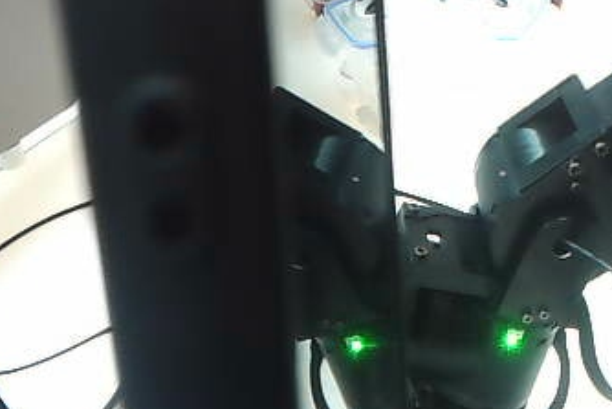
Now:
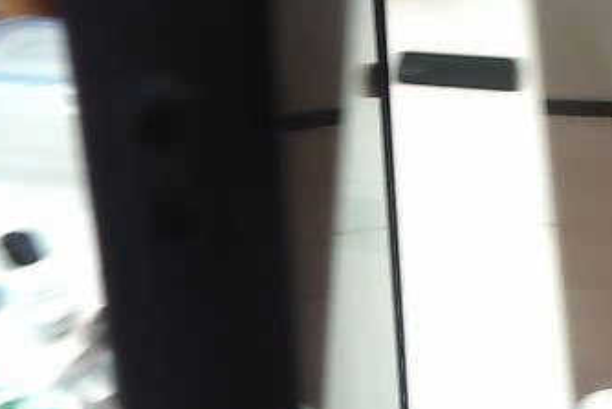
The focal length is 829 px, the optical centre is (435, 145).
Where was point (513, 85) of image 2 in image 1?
out of view
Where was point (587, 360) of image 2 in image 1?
out of view
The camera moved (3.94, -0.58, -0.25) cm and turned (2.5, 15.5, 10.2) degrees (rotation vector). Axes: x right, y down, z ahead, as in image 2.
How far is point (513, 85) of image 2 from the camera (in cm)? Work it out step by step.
Match in image 1: out of view, so can't triangulate
Depth by eye ≈ 105.1 cm
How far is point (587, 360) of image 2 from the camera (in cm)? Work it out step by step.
Match in image 1: out of view, so can't triangulate
Depth by eye ≈ 164.4 cm
